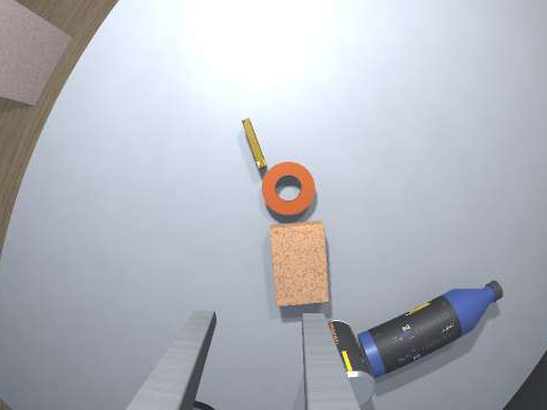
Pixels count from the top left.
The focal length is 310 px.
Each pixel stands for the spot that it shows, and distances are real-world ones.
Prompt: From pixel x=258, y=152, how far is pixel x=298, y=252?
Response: around 12.7 centimeters

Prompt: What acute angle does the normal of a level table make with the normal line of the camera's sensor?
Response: around 5°

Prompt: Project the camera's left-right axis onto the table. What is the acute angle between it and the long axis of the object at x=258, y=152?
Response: around 70°

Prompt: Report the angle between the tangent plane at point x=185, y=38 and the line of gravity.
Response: around 90°

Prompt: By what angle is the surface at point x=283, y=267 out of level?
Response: around 0°

